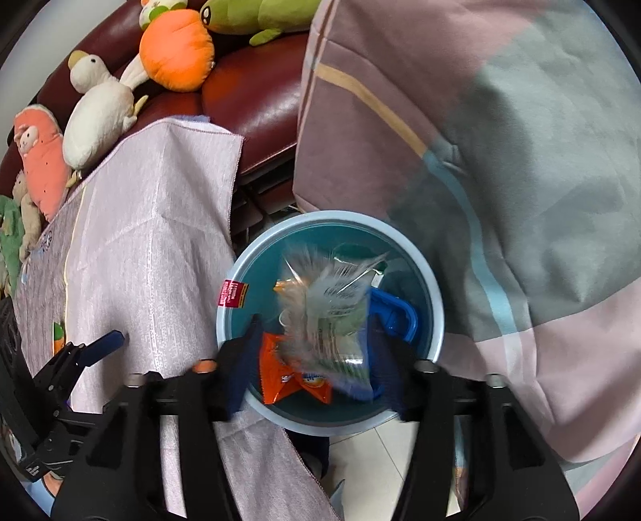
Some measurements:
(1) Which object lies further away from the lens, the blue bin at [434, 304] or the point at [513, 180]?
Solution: Probably the blue bin at [434, 304].
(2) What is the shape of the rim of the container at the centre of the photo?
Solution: Round, roughly circular.
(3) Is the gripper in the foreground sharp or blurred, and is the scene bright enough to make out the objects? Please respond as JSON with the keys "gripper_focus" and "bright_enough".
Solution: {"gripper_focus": "blurred", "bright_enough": true}
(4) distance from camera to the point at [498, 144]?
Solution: That's 9.6 cm.
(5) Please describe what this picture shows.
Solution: The picture shows a dark gripper above a round blue bin holding plastic packaging and other items, with draped fabrics on either side and plush toys on a dark red leather seat.
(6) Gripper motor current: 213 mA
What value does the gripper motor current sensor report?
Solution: The gripper motor current is reported as 213 mA.
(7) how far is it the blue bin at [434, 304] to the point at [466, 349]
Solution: The distance is about 5.6 cm.
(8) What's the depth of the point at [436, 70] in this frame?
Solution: Approximately 10.3 cm.
